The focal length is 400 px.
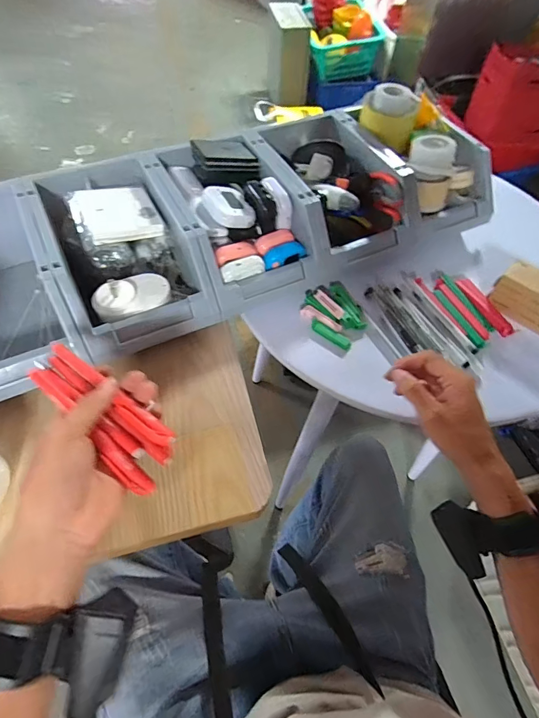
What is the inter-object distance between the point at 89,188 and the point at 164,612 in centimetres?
56.2

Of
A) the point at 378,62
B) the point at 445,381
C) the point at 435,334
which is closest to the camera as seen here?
the point at 445,381

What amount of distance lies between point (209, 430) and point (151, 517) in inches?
4.21

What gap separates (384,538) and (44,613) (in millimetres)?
472

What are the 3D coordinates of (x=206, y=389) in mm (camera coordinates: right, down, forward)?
(-76, 37, 478)

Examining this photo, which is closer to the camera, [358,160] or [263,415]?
[358,160]

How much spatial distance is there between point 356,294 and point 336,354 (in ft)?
0.380

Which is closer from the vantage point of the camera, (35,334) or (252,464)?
(252,464)

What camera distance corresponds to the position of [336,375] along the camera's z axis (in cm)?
50.6

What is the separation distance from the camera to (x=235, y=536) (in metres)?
1.057

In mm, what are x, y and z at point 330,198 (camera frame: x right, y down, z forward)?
(86, -224, 558)

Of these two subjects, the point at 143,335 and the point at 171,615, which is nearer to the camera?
the point at 143,335

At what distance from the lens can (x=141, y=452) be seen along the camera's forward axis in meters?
0.321

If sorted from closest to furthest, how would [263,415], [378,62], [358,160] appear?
[358,160]
[263,415]
[378,62]

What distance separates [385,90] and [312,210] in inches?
10.27

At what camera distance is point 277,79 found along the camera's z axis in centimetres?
204.3

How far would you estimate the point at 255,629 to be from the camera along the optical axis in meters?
0.502

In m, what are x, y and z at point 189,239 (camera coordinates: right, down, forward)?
(-0.091, -0.137, 0.457)

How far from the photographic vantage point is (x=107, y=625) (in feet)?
0.834

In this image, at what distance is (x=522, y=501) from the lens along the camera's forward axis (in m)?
0.374

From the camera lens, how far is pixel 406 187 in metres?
0.551

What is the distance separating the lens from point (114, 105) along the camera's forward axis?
7.080ft

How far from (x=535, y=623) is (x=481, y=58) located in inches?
90.61
